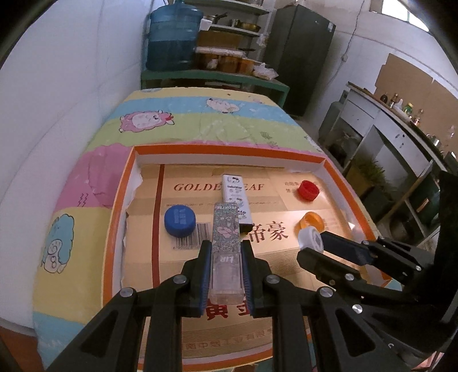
Give me the width of the blue cap, please. [inches]
1.1 in
the blue cap vs the cartoon-print quilt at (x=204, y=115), which is further away
the cartoon-print quilt
